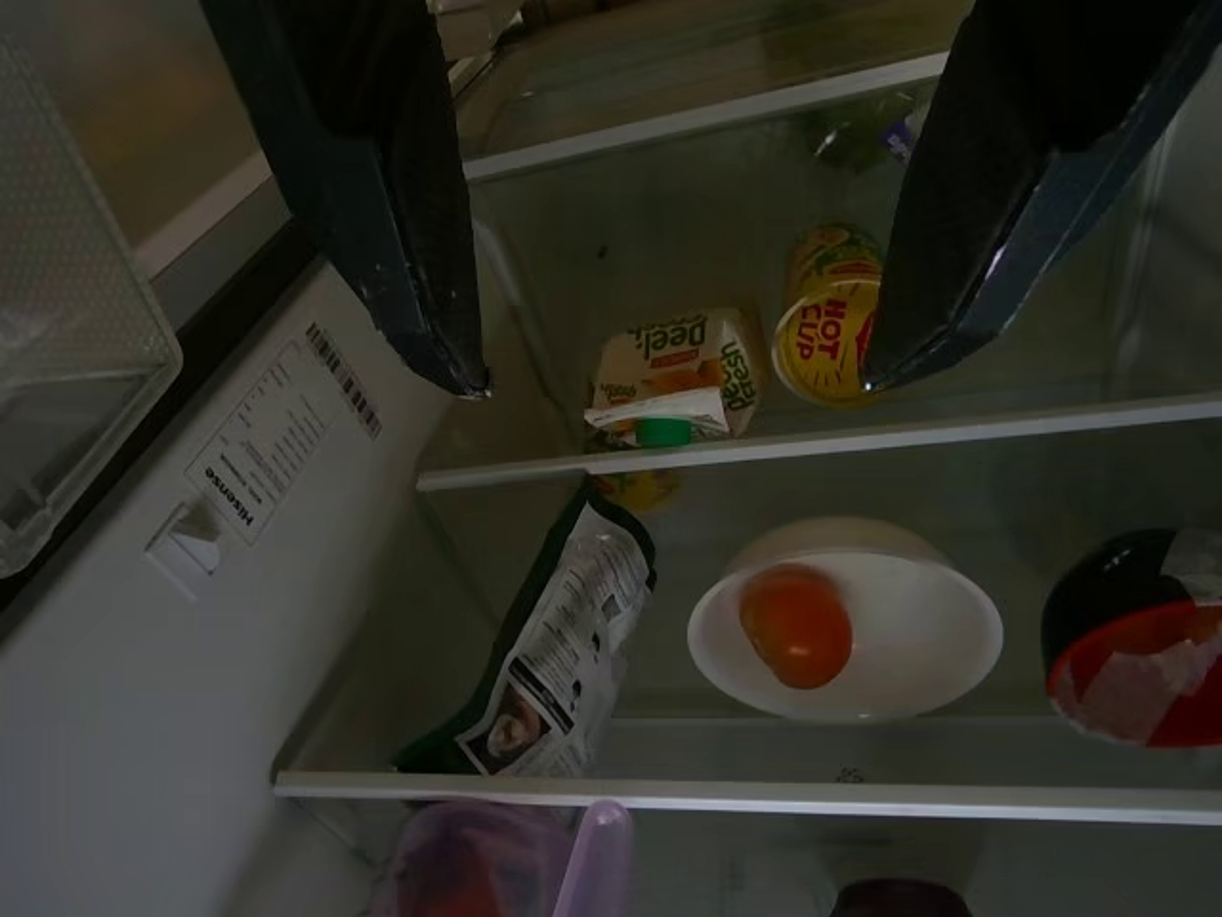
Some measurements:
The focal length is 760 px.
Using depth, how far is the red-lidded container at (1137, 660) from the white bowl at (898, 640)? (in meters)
0.126m
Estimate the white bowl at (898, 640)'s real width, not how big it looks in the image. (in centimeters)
16.3cm
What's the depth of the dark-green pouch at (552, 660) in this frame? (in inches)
14.5in
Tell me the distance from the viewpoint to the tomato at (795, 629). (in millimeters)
419mm
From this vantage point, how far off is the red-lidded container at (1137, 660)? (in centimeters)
41.2cm
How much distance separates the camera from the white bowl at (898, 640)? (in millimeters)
438mm
